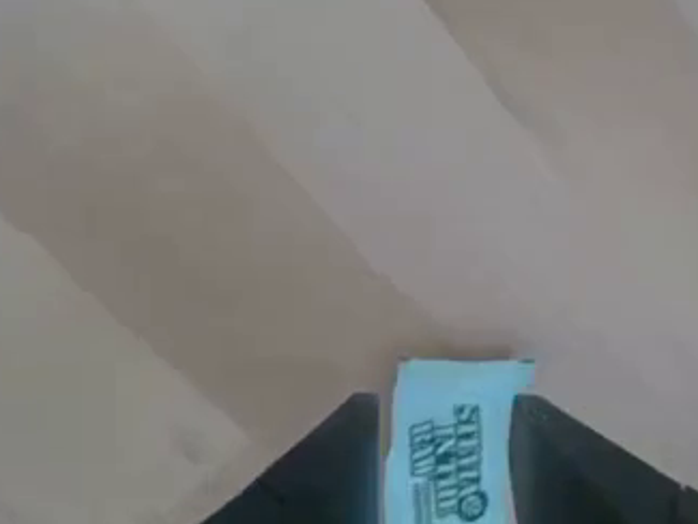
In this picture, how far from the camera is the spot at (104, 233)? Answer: 15 centimetres, roughly.
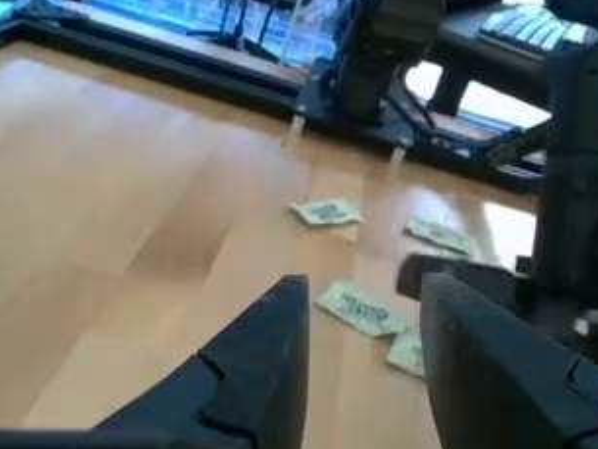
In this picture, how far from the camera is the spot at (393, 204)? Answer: 57 centimetres, roughly.
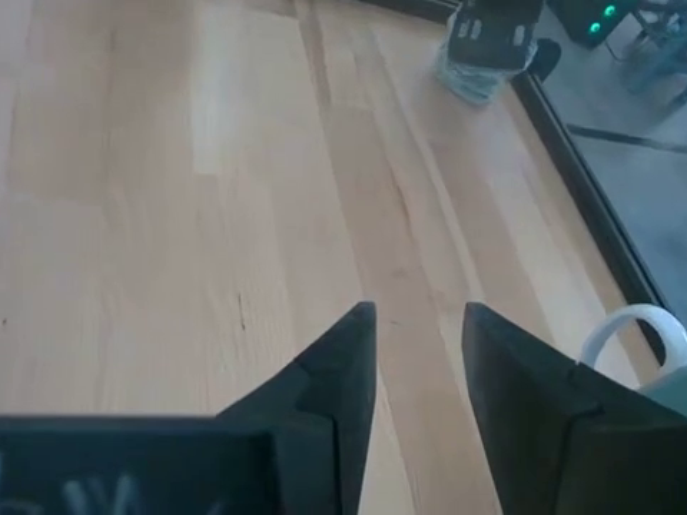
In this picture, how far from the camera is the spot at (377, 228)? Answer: 32 centimetres, roughly.
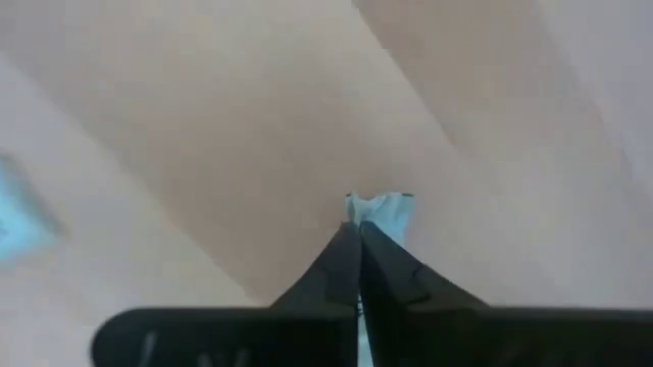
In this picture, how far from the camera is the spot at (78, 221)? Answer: 12 centimetres, roughly.
